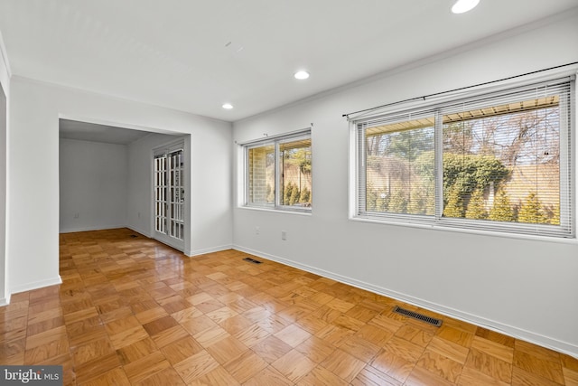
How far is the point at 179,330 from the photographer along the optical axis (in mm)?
2256

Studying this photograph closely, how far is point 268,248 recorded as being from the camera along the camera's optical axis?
14.2 ft

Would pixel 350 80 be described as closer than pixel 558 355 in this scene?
No

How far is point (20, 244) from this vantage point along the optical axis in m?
3.03

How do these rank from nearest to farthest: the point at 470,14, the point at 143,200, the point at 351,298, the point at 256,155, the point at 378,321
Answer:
the point at 470,14
the point at 378,321
the point at 351,298
the point at 256,155
the point at 143,200

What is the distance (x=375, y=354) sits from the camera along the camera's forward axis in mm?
1942

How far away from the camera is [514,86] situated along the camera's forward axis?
2.14 m

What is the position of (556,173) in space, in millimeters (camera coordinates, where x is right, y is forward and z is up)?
(2024, 2039, 150)

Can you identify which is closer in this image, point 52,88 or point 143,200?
point 52,88

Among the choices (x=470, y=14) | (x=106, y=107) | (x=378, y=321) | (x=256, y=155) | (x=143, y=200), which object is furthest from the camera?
(x=143, y=200)

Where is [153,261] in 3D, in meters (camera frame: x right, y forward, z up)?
(-2.14, 4.27, -1.09)

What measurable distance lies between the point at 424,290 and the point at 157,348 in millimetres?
2390

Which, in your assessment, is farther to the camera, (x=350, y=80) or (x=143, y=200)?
(x=143, y=200)

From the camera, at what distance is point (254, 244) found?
461 cm

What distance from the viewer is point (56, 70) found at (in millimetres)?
2809

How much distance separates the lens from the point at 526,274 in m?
2.09

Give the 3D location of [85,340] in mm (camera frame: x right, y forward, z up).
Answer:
(-1582, 2096, -1144)

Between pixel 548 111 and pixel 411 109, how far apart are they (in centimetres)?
103

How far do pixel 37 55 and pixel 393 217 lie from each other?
12.5 feet

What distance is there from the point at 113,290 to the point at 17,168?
67.2 inches

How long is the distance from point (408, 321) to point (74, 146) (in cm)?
838

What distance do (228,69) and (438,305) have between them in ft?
10.2

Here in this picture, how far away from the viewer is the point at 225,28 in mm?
2084
